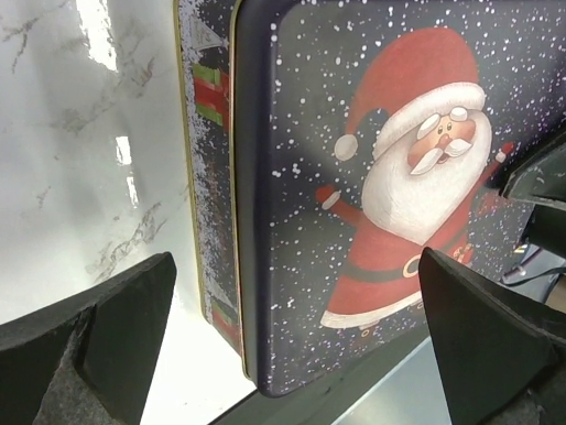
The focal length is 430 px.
**What's the camera depth reading for the spot at pixel 52,401?**
About 3.1 inches.

**What's the straight distance from the spot at pixel 132,305 over to the spot at pixel 231,392?**
7.2 inches or so.

**Tell me how far into the scene the spot at pixel 110,405 sits, measured from the camera.**
Roughly 4.0 inches.

